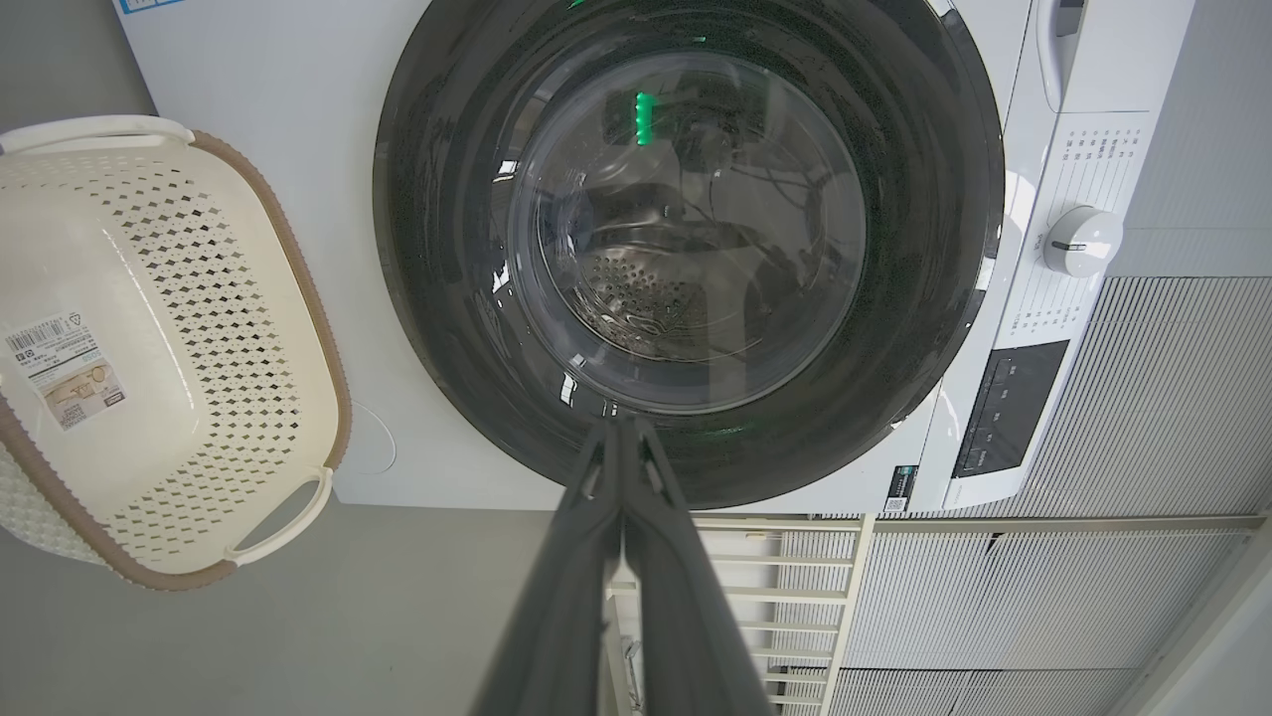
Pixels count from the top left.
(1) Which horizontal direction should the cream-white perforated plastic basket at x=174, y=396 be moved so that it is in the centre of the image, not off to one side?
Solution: right
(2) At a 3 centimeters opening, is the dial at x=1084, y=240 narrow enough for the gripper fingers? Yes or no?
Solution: no
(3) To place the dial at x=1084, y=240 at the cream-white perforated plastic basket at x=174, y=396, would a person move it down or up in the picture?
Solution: down
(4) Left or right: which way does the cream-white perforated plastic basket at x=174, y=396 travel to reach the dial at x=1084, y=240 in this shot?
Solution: right
